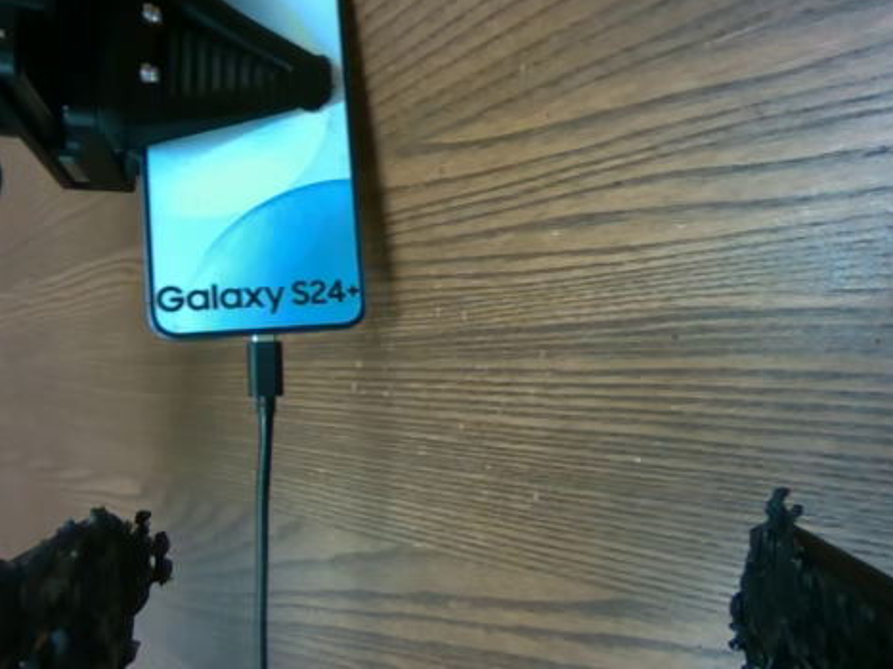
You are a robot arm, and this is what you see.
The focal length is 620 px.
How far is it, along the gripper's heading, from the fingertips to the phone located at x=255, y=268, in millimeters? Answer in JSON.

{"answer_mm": 138}

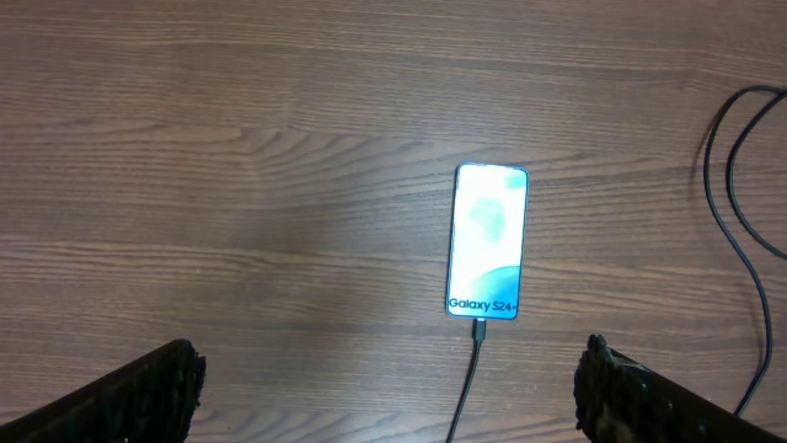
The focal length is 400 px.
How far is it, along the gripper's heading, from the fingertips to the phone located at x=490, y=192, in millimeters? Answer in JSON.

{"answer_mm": 314}

